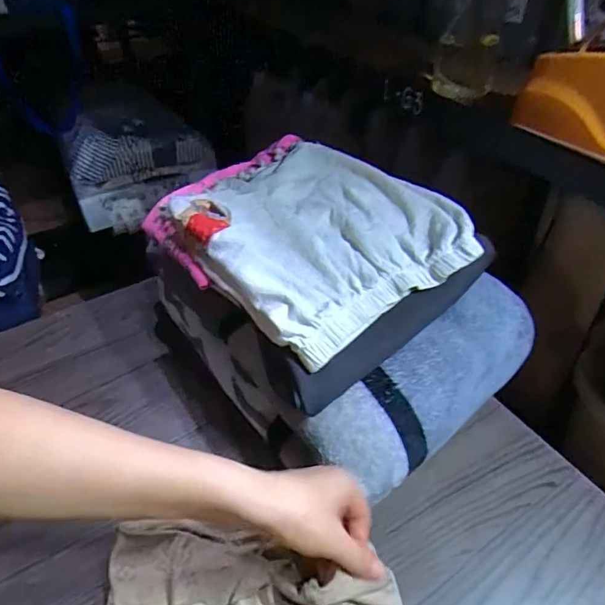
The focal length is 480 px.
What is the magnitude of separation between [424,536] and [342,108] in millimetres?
898

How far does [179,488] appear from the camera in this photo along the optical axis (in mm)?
330

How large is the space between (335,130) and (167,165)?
43.4 centimetres

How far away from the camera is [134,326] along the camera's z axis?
2.252 ft

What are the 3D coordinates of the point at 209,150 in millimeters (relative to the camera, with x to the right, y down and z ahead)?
(-236, -388, 1220)

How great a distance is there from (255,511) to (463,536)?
0.790 feet

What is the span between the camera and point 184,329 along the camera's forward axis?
641 millimetres

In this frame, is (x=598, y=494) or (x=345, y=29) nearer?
(x=598, y=494)

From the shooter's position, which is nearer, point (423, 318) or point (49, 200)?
point (423, 318)

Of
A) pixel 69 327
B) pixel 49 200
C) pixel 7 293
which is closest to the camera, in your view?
pixel 69 327

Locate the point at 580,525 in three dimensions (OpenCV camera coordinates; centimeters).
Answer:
(26.8, 21.5, 46.3)

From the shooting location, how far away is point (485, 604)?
41.9 cm

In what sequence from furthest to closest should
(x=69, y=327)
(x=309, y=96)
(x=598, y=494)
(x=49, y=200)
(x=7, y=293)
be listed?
(x=49, y=200) > (x=309, y=96) > (x=7, y=293) > (x=69, y=327) > (x=598, y=494)

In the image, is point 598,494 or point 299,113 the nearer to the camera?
point 598,494

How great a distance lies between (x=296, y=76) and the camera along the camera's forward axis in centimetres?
102.1

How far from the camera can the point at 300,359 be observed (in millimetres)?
419

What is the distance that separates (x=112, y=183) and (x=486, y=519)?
1.07 m

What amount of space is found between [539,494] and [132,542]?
403mm

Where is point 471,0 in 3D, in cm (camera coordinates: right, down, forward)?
(19.6, -35.0, 55.1)

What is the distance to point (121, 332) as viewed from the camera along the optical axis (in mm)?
685

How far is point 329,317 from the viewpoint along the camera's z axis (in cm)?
43.1

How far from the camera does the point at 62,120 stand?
1229mm

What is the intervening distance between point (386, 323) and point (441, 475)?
178 mm
